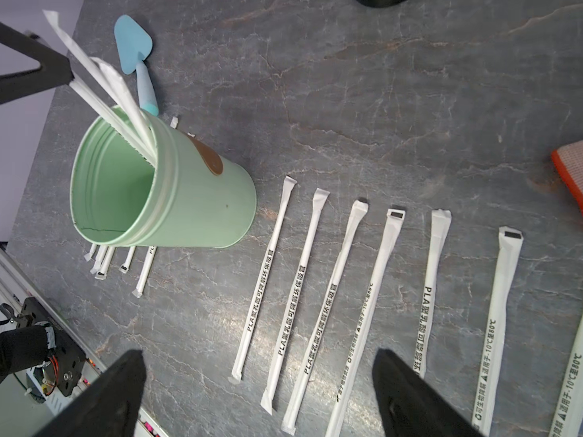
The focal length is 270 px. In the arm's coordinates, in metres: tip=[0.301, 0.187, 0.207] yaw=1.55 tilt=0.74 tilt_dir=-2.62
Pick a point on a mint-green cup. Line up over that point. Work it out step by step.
Mint-green cup: pixel (186, 203)
Spot straight below the gripper: (340, 299)
Error right in the image ≈ -0.100 m
Error up in the image ≈ 0.078 m
Image right, in the arm's axes = (cos(yaw), sin(yaw)) = (cos(1.55), sin(1.55)) = (0.021, 1.000)
Image up, in the arm's axes = (-sin(yaw), cos(yaw)) = (-1.000, 0.021)
Move = error right × image right + error up × image up = -0.100 × (0.021, 1.000) + 0.078 × (-1.000, 0.021) = (-0.080, -0.098) m
New position = tip + move = (0.301, 0.187) + (-0.080, -0.098) = (0.221, 0.089) m
Distance to move = √((-0.080)² + (-0.098)²) = 0.127 m
Lined up before the move (within 0.02 m)? 0.127 ≥ 0.02, so no
